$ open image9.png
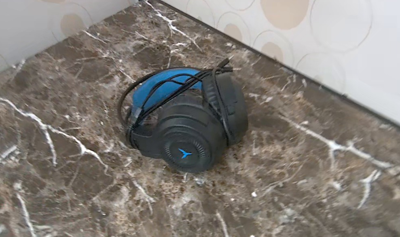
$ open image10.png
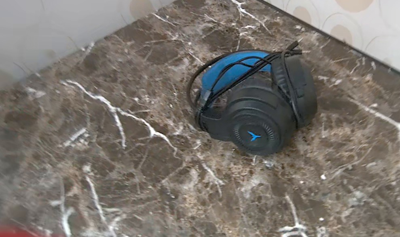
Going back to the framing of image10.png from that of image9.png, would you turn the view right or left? left
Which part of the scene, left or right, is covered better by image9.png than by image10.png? right
